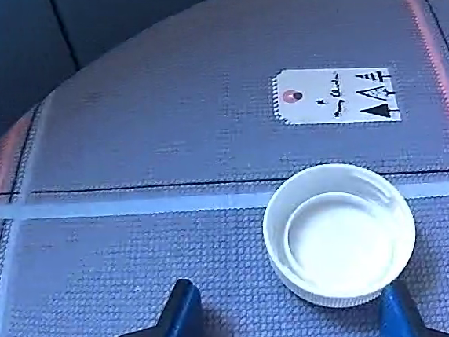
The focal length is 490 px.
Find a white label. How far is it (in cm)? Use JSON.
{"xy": [346, 93], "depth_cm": 17.3}
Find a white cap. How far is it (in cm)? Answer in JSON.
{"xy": [337, 227], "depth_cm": 14.0}
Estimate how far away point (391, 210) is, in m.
0.138
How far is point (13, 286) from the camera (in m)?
0.130
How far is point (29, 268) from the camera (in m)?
0.134
